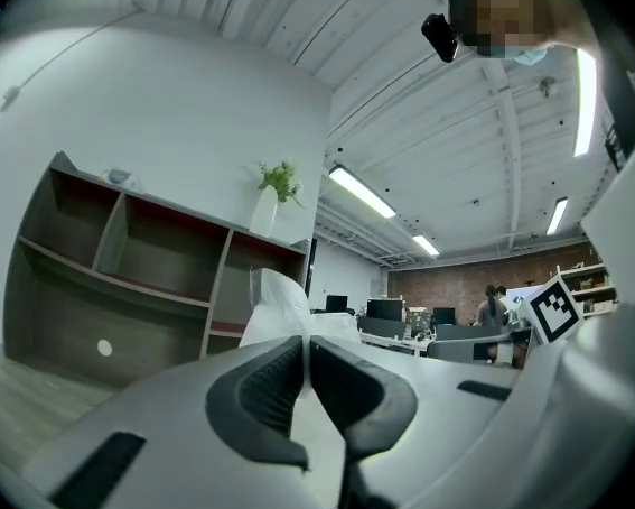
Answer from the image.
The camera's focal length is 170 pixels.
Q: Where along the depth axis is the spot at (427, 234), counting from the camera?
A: Approximately 343cm.
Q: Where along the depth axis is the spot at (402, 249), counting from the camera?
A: Approximately 431cm.
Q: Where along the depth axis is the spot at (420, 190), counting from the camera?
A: Approximately 224cm.
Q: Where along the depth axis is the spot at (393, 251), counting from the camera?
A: Approximately 429cm.
